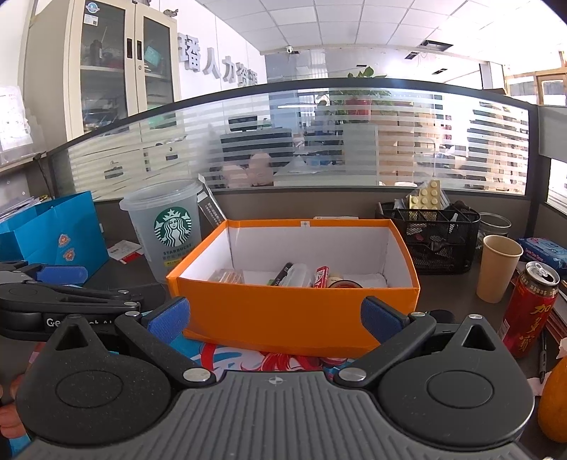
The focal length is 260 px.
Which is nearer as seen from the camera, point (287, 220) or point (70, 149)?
point (287, 220)

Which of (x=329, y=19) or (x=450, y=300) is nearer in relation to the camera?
(x=450, y=300)

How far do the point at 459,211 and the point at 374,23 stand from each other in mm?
3942

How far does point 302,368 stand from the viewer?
278 mm

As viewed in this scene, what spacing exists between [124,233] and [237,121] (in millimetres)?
486

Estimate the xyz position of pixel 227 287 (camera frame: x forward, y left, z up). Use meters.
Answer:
(0.274, 0.048, -0.055)

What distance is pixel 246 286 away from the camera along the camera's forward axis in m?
0.267

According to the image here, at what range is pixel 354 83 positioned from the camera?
1.404ft

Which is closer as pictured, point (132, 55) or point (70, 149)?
point (70, 149)

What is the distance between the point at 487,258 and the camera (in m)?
0.306

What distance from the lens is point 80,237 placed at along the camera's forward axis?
1.645ft

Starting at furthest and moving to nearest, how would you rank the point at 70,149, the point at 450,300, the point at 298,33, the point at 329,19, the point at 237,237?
1. the point at 298,33
2. the point at 329,19
3. the point at 70,149
4. the point at 237,237
5. the point at 450,300

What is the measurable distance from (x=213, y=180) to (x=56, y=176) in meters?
0.694

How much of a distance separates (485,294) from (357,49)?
5.256m

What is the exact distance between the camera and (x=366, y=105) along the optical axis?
1.445 ft

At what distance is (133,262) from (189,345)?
34.3cm

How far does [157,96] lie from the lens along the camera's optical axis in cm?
118.9

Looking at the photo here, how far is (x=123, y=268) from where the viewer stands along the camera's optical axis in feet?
1.811

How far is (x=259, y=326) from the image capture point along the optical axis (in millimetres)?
285

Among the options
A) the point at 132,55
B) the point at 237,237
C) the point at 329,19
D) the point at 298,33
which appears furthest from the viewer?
the point at 298,33

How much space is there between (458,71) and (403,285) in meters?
5.803

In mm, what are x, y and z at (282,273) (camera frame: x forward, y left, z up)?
(433, -15, -63)

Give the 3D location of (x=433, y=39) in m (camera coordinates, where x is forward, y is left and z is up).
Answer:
(2.868, -2.673, 3.255)
